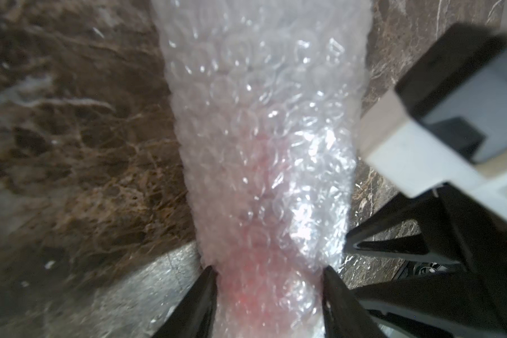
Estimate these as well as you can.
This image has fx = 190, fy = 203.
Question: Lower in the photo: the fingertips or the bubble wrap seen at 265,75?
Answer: the fingertips

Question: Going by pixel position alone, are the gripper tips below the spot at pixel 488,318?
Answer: no

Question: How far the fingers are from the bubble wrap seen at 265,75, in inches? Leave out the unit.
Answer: 3.4

